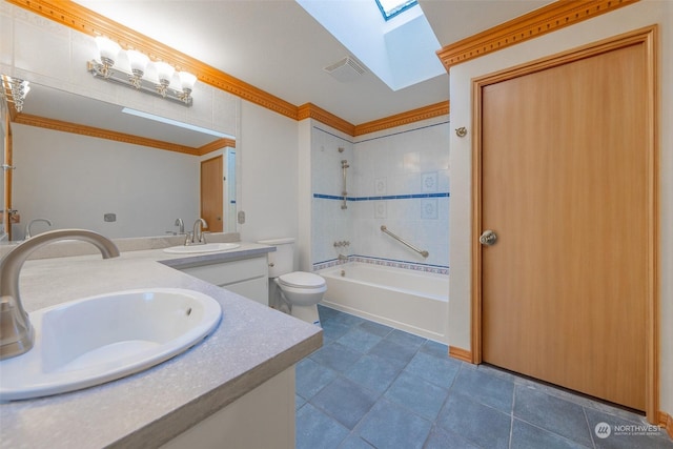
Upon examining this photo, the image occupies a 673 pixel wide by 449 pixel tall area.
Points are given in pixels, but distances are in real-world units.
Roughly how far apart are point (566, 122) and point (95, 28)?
277 cm

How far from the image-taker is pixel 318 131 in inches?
111

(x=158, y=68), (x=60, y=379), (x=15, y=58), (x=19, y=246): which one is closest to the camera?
(x=60, y=379)

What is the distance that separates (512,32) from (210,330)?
2146 millimetres

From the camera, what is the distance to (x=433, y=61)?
6.90ft

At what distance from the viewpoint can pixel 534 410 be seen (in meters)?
1.30

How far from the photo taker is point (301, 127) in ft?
9.10

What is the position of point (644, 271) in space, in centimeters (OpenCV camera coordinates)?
(153, 23, 126)

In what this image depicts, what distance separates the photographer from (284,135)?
263cm

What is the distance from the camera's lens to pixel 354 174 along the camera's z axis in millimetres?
3359

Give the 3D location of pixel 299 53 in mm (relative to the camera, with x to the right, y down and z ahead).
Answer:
(-269, -1235, 1831)

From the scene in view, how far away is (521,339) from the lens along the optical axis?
61.7 inches

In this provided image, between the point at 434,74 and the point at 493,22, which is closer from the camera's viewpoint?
the point at 493,22

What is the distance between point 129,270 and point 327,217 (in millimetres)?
2102

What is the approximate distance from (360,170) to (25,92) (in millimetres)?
2765

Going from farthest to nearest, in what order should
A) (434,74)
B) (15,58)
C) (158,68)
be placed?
(434,74)
(158,68)
(15,58)

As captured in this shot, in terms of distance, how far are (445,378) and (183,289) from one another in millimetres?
1565

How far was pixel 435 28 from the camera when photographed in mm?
1605

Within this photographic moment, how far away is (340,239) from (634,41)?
263cm

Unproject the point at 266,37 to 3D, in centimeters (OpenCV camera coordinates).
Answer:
(-46, -124, 168)

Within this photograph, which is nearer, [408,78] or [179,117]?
[179,117]

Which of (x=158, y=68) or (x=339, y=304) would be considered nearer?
(x=158, y=68)

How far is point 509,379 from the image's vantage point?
155 cm
